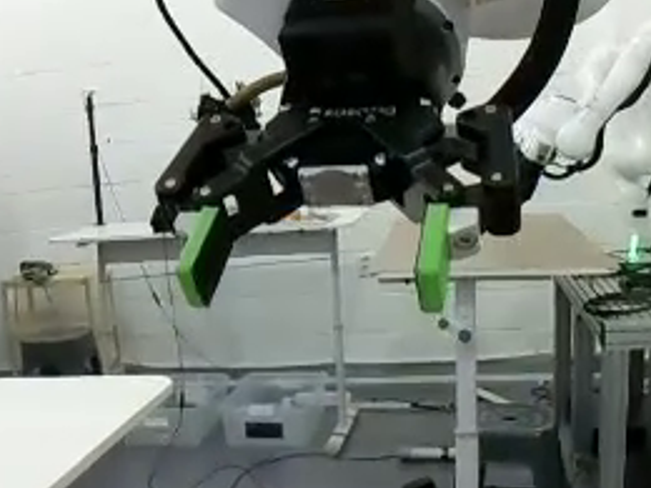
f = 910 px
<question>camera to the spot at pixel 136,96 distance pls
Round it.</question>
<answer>Approximately 4.2 meters</answer>
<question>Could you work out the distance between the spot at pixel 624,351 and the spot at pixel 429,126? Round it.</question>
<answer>Approximately 1.8 meters</answer>
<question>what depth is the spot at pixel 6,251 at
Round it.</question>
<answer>Approximately 4.4 meters</answer>
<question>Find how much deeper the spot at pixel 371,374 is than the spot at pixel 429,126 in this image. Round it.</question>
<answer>Approximately 3.7 meters</answer>
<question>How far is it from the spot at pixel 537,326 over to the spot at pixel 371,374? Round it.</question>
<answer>Approximately 0.8 meters</answer>
